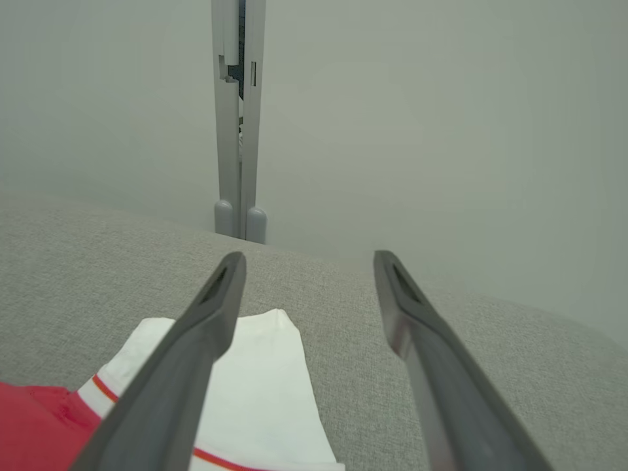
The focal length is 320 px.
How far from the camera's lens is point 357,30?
0.45 metres

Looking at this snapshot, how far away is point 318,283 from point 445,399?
0.26 m

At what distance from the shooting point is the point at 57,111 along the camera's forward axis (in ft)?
1.96

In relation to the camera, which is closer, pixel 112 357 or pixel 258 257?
pixel 112 357

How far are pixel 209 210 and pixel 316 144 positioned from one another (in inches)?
10.70

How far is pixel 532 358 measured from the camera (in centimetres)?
28.9

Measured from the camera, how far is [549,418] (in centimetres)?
24.2

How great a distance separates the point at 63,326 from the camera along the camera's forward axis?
224mm

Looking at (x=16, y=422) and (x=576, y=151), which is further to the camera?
(x=576, y=151)

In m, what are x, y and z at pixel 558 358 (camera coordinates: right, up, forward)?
(0.220, -0.111, 0.297)

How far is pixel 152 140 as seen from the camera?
1.963ft

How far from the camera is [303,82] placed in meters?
0.49

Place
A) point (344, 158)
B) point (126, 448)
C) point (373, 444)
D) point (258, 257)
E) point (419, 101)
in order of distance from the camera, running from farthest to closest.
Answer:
point (344, 158), point (419, 101), point (258, 257), point (373, 444), point (126, 448)

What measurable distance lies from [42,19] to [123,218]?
0.44 m

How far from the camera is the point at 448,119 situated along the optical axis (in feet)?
1.61

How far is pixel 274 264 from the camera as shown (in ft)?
1.08

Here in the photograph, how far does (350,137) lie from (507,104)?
0.739ft

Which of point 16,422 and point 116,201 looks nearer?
point 16,422

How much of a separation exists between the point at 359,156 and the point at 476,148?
0.583 ft

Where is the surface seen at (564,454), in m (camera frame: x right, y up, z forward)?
(0.172, -0.150, 0.222)

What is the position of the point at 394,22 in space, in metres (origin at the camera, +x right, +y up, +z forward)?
(0.108, 0.286, 0.433)

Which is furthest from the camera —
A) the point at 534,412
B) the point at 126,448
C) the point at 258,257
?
the point at 258,257

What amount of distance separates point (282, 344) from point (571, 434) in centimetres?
21.9
